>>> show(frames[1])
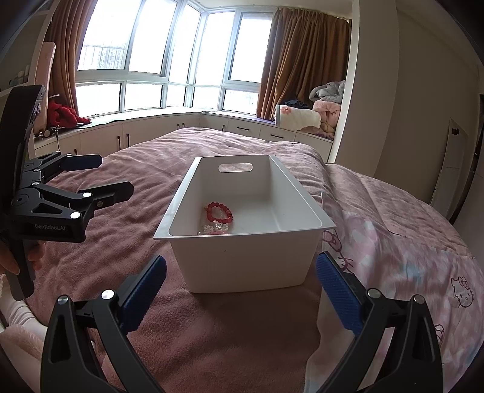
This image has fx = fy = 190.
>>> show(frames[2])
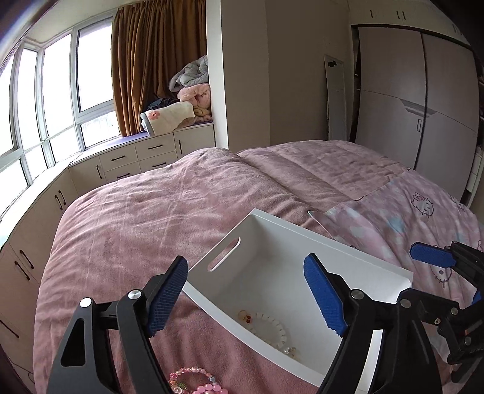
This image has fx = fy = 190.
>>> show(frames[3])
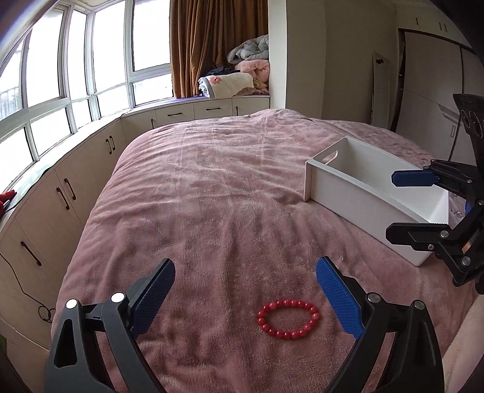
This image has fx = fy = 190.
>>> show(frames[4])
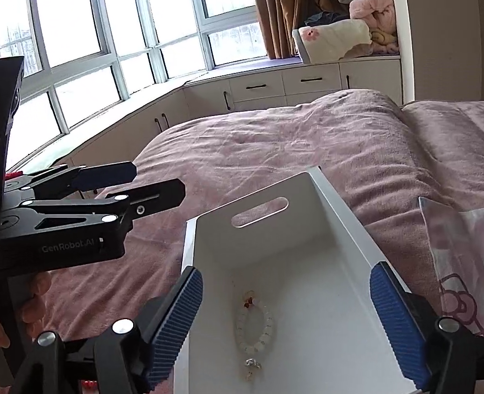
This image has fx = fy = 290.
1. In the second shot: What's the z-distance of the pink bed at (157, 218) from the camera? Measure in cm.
48.4 cm
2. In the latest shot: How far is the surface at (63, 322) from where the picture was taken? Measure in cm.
38.9 cm
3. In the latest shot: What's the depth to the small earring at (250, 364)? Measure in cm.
26.9 cm
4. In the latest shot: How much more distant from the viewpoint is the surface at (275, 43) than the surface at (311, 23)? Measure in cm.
46.4 cm
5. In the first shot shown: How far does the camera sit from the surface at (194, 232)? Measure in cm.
29.1 cm
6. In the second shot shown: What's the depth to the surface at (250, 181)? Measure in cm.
52.5 cm
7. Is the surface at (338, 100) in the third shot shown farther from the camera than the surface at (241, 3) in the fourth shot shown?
nope
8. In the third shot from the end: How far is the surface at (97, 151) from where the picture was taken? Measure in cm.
121.1 cm
